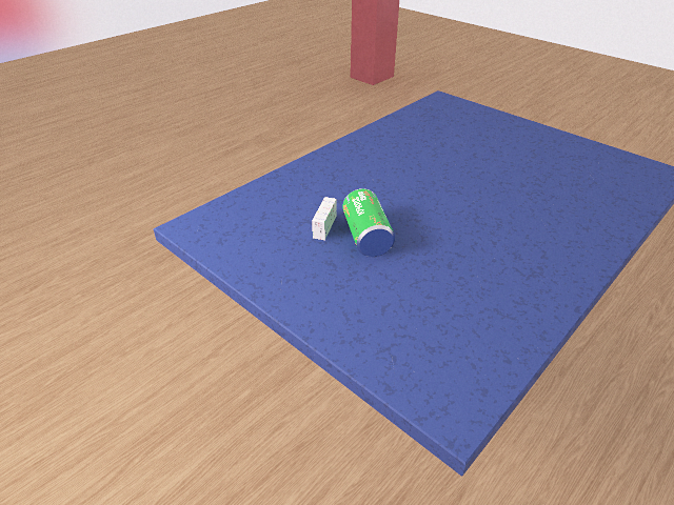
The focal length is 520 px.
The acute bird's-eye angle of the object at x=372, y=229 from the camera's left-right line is 79 degrees.
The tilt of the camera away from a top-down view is 51 degrees.
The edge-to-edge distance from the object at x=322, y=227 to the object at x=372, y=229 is 0.015 m.
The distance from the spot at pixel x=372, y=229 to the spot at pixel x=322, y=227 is 0.102 m.
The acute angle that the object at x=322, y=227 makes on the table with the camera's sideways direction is 74 degrees.
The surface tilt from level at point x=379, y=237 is 90 degrees.
